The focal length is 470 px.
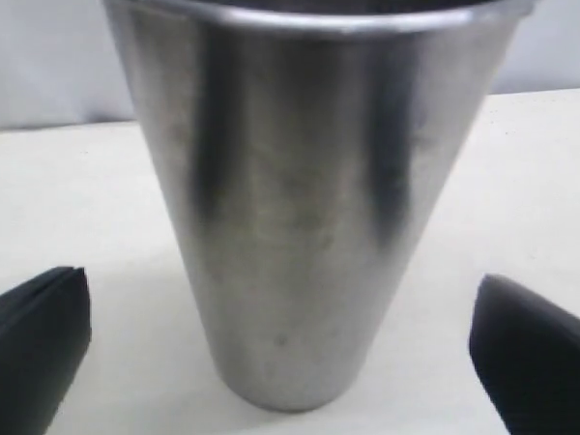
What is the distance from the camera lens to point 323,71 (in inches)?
2.74

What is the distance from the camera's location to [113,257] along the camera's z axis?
0.219 metres

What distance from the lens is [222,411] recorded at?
0.558ft

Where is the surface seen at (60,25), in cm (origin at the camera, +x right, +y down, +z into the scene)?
(-12.5, -10.5, 25.7)

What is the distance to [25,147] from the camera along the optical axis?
27.7cm

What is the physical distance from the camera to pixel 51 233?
0.229 metres

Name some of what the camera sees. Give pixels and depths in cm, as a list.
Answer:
- steel cup (299, 203): 9.3 cm

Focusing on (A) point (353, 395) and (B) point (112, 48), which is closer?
(A) point (353, 395)

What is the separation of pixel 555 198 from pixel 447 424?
0.498 feet

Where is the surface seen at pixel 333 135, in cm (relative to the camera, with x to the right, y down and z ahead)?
(0.7, -1.4, 8.0)

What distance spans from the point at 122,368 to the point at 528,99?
0.315m

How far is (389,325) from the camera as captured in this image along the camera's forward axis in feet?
0.648

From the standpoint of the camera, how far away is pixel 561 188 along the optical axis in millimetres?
268

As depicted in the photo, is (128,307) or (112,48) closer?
(128,307)

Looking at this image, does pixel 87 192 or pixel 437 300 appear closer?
pixel 437 300

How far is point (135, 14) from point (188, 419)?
0.454 feet

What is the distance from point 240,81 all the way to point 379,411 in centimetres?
13.9

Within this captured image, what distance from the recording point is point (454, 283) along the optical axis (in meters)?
0.215
